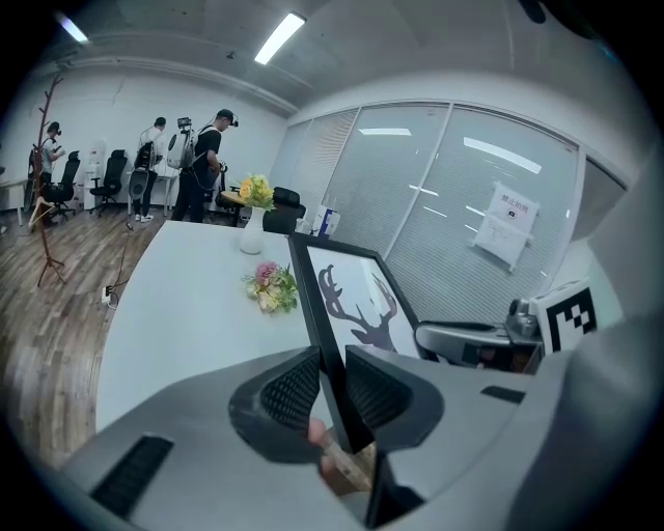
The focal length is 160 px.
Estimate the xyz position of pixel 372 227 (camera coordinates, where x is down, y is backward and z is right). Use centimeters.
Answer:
(-36.0, -136.4, 38.6)

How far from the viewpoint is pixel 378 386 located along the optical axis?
0.068 metres

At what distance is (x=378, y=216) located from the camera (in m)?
1.327

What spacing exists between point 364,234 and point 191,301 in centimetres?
136.2

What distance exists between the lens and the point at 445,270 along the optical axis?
95.1 centimetres

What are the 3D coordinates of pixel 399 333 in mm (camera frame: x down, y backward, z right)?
(74, -159, 78)

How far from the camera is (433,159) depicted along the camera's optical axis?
95.2 centimetres

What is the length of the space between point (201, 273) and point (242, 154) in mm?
3707

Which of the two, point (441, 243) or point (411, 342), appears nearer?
point (411, 342)

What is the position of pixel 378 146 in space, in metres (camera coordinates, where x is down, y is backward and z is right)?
(-1.212, -1.304, 0.479)

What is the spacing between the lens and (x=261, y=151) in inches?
114.57

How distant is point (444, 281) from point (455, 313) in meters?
0.239

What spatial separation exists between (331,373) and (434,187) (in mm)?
1357

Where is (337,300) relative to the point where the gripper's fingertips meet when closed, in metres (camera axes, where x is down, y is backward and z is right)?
(-0.022, -0.036, -0.001)

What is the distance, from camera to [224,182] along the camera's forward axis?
8.872ft

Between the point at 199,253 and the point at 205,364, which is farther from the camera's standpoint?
the point at 199,253

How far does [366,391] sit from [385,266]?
0.601 ft

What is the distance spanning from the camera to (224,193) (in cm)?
186.1

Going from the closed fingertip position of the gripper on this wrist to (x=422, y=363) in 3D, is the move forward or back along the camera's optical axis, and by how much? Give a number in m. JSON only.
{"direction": "back", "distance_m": 0.041}

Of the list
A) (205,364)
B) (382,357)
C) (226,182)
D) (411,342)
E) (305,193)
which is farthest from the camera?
(226,182)

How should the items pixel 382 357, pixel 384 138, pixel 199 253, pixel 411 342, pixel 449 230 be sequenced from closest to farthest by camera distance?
pixel 382 357 → pixel 411 342 → pixel 199 253 → pixel 449 230 → pixel 384 138

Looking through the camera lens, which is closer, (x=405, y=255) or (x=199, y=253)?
(x=199, y=253)

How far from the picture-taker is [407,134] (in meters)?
1.084

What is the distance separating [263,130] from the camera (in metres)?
2.670

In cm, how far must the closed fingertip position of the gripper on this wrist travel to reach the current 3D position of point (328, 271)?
7.4

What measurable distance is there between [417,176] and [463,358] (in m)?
1.375

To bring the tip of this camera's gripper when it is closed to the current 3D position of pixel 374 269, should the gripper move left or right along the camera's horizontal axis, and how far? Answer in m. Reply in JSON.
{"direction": "right", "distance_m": 0.054}
